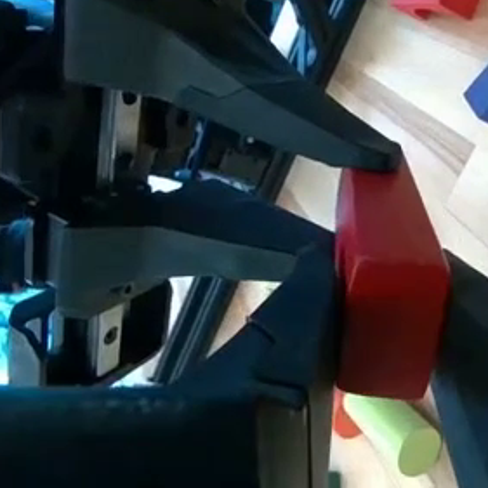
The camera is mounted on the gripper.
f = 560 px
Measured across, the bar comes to 16 mm.
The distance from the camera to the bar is 84 mm.
